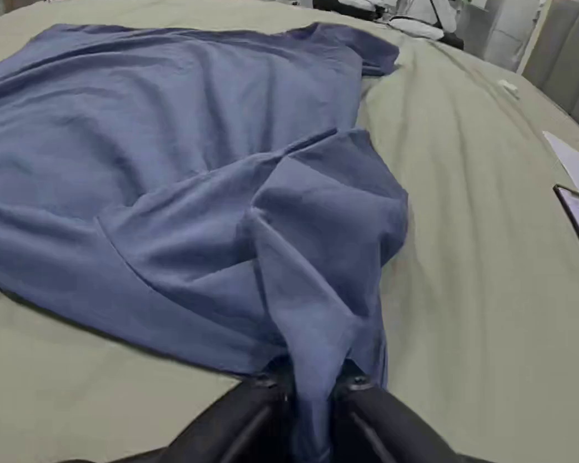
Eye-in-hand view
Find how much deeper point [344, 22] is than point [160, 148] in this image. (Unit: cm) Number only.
51.4

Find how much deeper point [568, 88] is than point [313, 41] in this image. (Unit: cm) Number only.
20.0

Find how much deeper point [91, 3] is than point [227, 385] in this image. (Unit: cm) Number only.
57.7

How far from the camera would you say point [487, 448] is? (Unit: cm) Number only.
10.1

